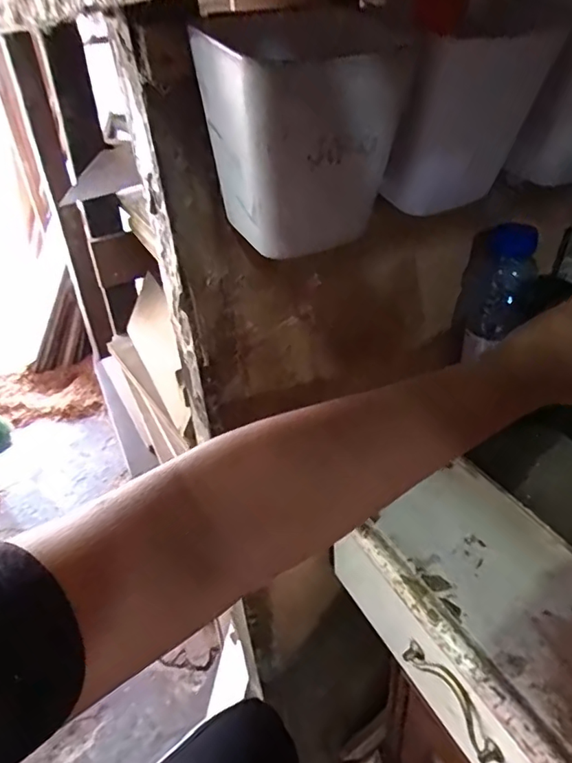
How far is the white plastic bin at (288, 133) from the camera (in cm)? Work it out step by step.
Endpoints: (302, 10), (302, 257)
Real size ≈ 15.2 cm
Size in the image = 257 - 10 = 247 px
Focal length ≈ 550 px
Depth = focal length · real size / size in the image = 550 · 15.2 / 247 = 33.8 cm
